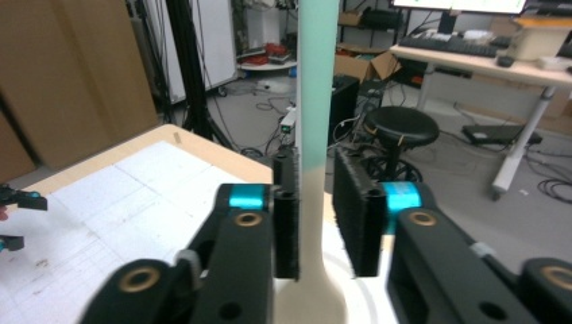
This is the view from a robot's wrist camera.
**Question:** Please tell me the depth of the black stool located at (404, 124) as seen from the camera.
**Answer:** About 120.3 cm from the camera.

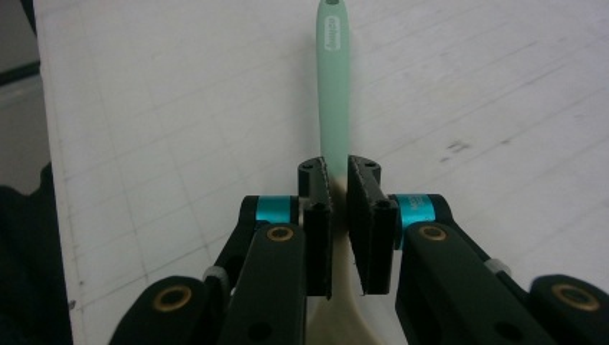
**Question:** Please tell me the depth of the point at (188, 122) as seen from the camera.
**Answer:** About 15.4 cm from the camera.

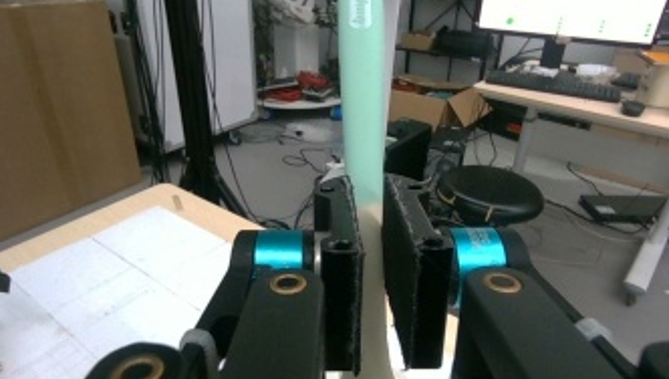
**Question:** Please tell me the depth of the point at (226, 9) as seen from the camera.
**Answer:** About 260.9 cm from the camera.

